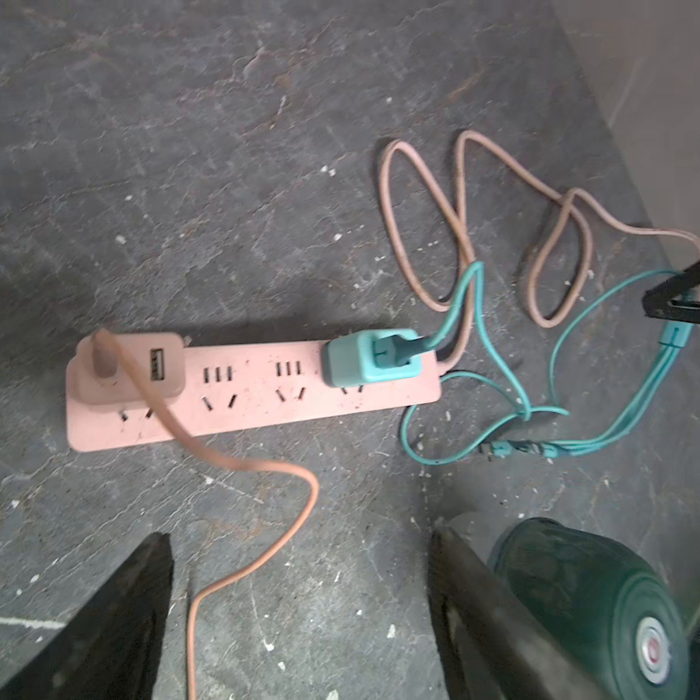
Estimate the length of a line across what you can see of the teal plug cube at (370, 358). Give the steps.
Actual size ≈ 2.6 cm
Opposite edges: (366, 330), (374, 382)
Size in pixels = √((374 - 366)² + (382 - 330)²) = 53 px
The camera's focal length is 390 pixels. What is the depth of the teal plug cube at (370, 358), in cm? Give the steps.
Distance from the camera = focal length · actual size / size in pixels = 390 · 2.6 / 53 = 19.1 cm
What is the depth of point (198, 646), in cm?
20.8
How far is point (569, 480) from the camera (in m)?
0.35
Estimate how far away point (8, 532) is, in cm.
18.6
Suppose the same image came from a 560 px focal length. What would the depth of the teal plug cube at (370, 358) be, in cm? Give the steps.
Distance from the camera = focal length · actual size / size in pixels = 560 · 2.6 / 53 = 27.5 cm
